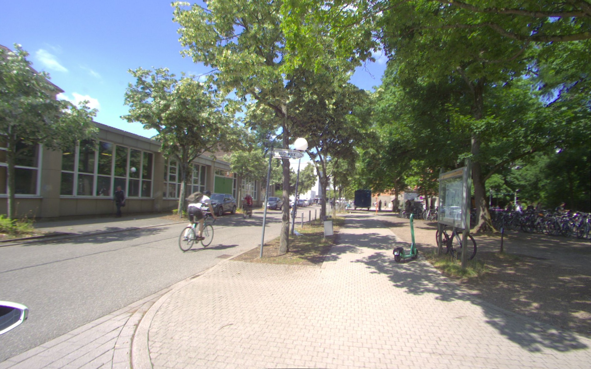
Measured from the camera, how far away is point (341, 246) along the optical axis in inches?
384

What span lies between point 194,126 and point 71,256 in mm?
10492

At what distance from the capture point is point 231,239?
1138 cm

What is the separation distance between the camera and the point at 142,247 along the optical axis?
8.76m

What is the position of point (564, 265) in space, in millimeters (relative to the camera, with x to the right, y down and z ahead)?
(6626, 1798, 7464)

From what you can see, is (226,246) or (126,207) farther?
(126,207)

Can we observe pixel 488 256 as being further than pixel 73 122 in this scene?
No

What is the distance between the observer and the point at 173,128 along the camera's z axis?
15771mm

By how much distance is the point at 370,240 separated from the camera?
11.6 metres

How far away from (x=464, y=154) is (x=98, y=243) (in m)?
14.4

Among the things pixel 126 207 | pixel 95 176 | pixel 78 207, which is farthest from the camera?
pixel 126 207

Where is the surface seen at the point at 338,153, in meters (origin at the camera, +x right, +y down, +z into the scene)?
(2.64, -2.17, 18.84)

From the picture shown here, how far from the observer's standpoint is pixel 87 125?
36.8ft

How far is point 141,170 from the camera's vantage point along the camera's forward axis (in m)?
19.9

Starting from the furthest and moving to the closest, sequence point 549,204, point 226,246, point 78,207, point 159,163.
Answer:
point 549,204 > point 159,163 > point 78,207 > point 226,246

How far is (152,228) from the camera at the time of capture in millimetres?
13681

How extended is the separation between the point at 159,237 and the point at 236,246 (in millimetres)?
3045

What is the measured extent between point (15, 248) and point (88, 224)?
18.2ft

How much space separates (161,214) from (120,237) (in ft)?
35.7

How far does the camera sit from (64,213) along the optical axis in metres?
14.6

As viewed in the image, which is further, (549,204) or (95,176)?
(549,204)

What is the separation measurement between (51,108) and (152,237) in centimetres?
494

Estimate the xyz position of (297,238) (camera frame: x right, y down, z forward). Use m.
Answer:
(0.07, 1.76, 11.48)
